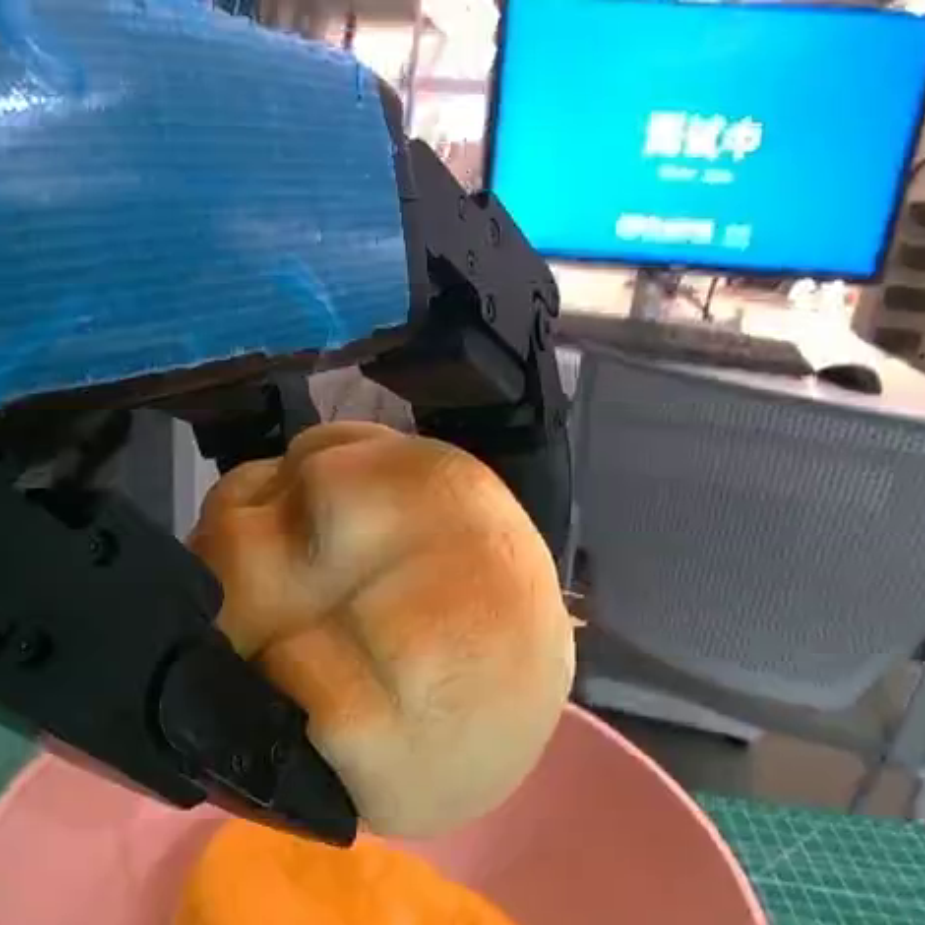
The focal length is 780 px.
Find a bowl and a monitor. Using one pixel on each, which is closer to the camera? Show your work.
Bowl: pixel (603, 855), depth ~ 25.4 cm
Monitor: pixel (693, 136), depth ~ 94.2 cm
Comparison: 25.4 < 94.2
Answer: bowl
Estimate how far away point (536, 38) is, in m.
0.901
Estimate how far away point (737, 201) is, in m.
0.972
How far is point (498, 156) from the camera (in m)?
0.950
